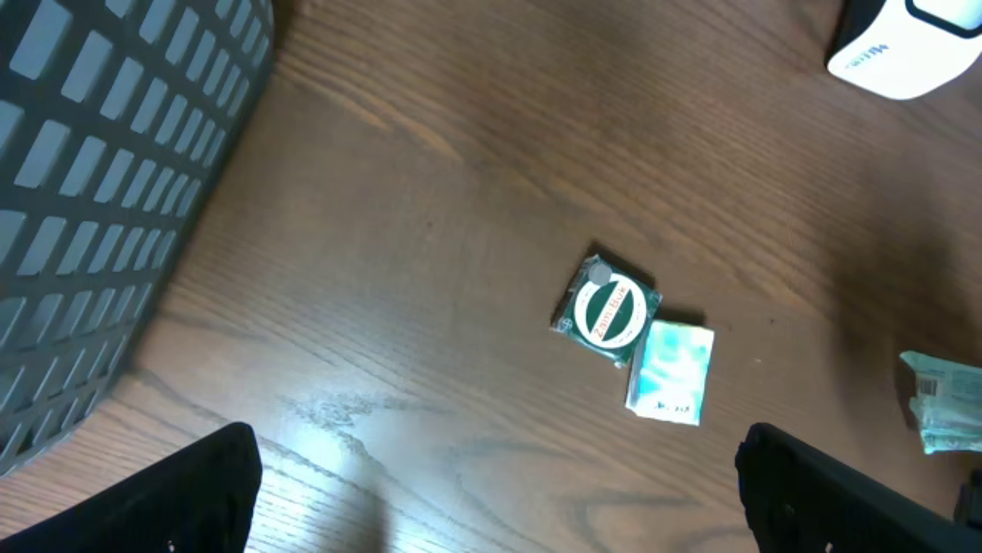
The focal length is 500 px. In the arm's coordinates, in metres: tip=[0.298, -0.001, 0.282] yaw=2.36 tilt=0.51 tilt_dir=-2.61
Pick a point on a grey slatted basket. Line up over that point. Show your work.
Grey slatted basket: pixel (134, 76)
Going straight down, the gripper lands at: (439, 334)
Error right in the image ≈ -0.137 m
Error up in the image ≈ 0.122 m
Image right, in the arm's axes = (cos(yaw), sin(yaw)) = (cos(2.36), sin(2.36)) = (-0.710, 0.704)
Image up, in the arm's axes = (-sin(yaw), cos(yaw)) = (-0.704, -0.710)
Move = error right × image right + error up × image up = -0.137 × (-0.710, 0.704) + 0.122 × (-0.704, -0.710) = (0.011, -0.183) m
Goal = tip + move = (0.298, -0.001) + (0.011, -0.183) = (0.309, -0.184) m
Length of the move = √(0.011² + (-0.183)²) = 0.183 m
Lined up before moving (within 0.02 m)? 0.183 ≥ 0.02, so no
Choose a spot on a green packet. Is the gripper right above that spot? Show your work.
Green packet: pixel (605, 312)
Going straight down, the gripper lands at: (439, 334)
Error right in the image ≈ 0.123 m
Error up in the image ≈ 0.018 m
Image right, in the arm's axes = (cos(yaw), sin(yaw)) = (cos(2.36), sin(2.36)) = (-0.710, 0.704)
Image up, in the arm's axes = (-sin(yaw), cos(yaw)) = (-0.704, -0.710)
Move = error right × image right + error up × image up = 0.123 × (-0.710, 0.704) + 0.018 × (-0.704, -0.710) = (-0.100, 0.074) m
Goal = tip + move = (0.298, -0.001) + (-0.100, 0.074) = (0.198, 0.073) m
Length of the move = √((-0.100)² + 0.074²) = 0.124 m
Lined up (within 0.02 m)? 0.124 ≥ 0.02, so no
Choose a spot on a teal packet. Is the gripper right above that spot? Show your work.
Teal packet: pixel (666, 389)
Going straight down, the gripper lands at: (439, 334)
Error right in the image ≈ 0.171 m
Error up in the image ≈ -0.040 m
Image right, in the arm's axes = (cos(yaw), sin(yaw)) = (cos(2.36), sin(2.36)) = (-0.710, 0.704)
Image up, in the arm's axes = (-sin(yaw), cos(yaw)) = (-0.704, -0.710)
Move = error right × image right + error up × image up = 0.171 × (-0.710, 0.704) + (-0.040) × (-0.704, -0.710) = (-0.093, 0.149) m
Goal = tip + move = (0.298, -0.001) + (-0.093, 0.149) = (0.205, 0.148) m
Length of the move = √((-0.093)² + 0.149²) = 0.176 m
Lined up (within 0.02 m)? 0.176 ≥ 0.02, so no
